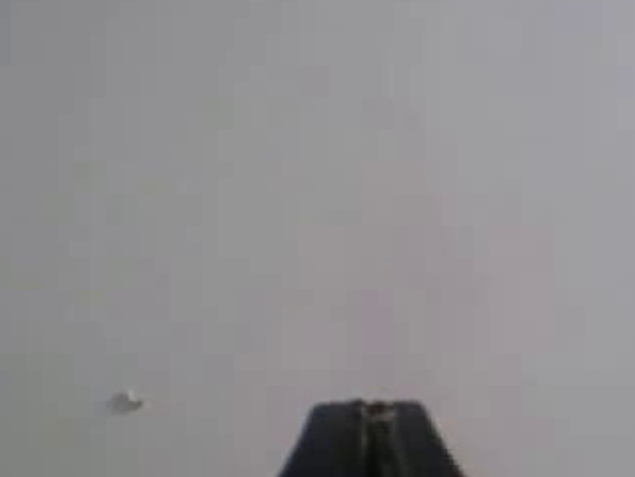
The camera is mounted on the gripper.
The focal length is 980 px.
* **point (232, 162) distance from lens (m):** 0.713
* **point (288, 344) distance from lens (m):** 0.753
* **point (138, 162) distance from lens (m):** 0.701
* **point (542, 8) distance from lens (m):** 0.724
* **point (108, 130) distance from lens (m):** 0.693
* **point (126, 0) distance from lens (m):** 0.674
